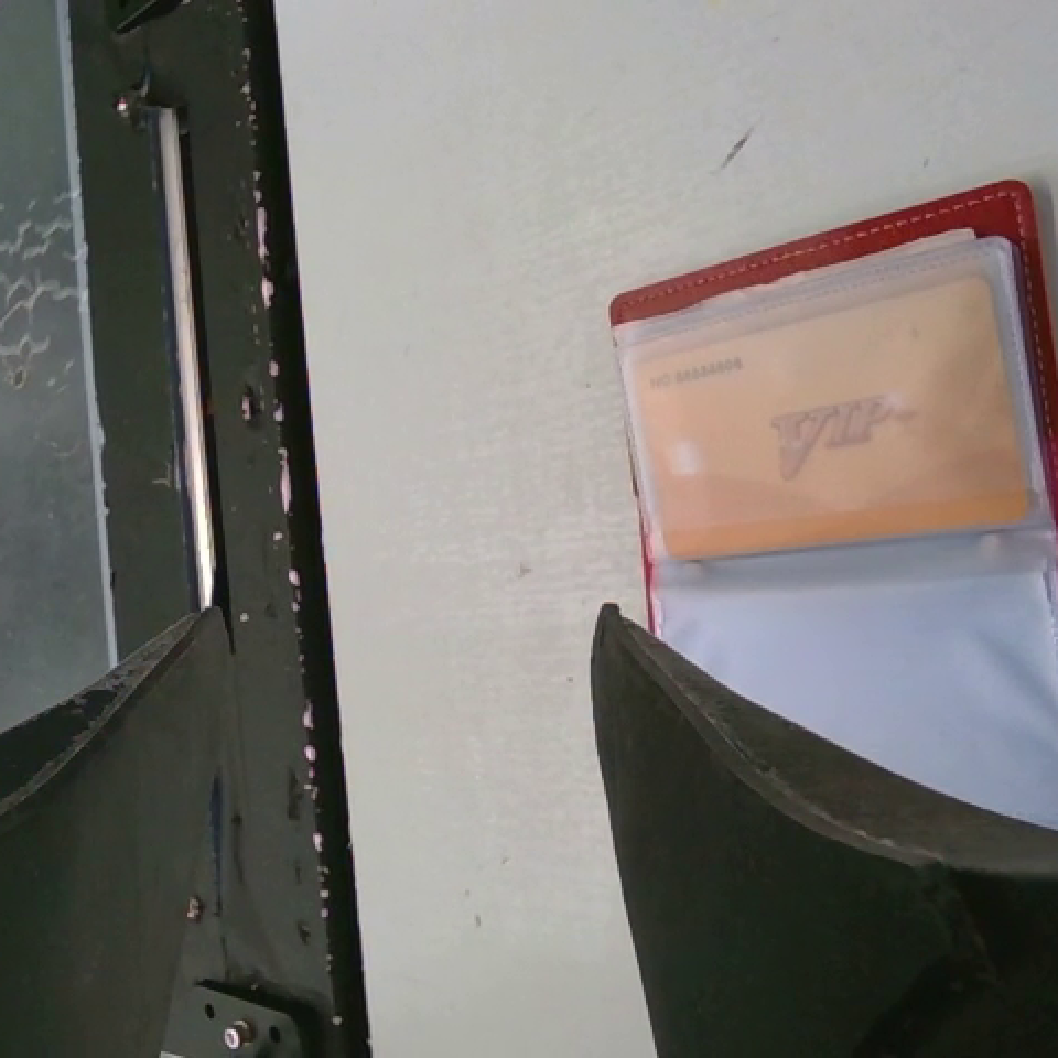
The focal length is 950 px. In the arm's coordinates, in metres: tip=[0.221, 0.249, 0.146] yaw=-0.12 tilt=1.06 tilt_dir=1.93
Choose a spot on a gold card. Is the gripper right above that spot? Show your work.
Gold card: pixel (825, 424)
Where the gripper would land: (718, 590)
Gap right in the picture ≈ 0.029 m
Gap up in the picture ≈ 0.042 m
Picture right, in the arm's axes = (cos(yaw), sin(yaw)) = (cos(-0.12), sin(-0.12)) = (0.993, -0.120)
Picture up, in the arm's axes = (-sin(yaw), cos(yaw)) = (0.120, 0.993)
Move = gap right × picture right + gap up × picture up = 0.029 × (0.993, -0.120) + 0.042 × (0.120, 0.993) = (0.034, 0.038) m
Target = tip + move = (0.221, 0.249) + (0.034, 0.038) = (0.255, 0.287) m
Length of the move = √(0.034² + 0.038²) = 0.051 m
Lined up (within 0.02 m)? 0.051 ≥ 0.02, so no
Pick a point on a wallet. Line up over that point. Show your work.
Wallet: pixel (865, 549)
Where the gripper would land: (718, 590)
Gap right in the picture ≈ 0.037 m
Gap up in the picture ≈ 0.011 m
Picture right, in the arm's axes = (cos(yaw), sin(yaw)) = (cos(-0.12), sin(-0.12)) = (0.993, -0.120)
Picture up, in the arm's axes = (-sin(yaw), cos(yaw)) = (0.120, 0.993)
Move = gap right × picture right + gap up × picture up = 0.037 × (0.993, -0.120) + 0.011 × (0.120, 0.993) = (0.038, 0.006) m
Target = tip + move = (0.221, 0.249) + (0.038, 0.006) = (0.259, 0.255) m
Length of the move = √(0.038² + 0.006²) = 0.038 m
Lined up before moving (within 0.02 m)? 0.038 ≥ 0.02, so no
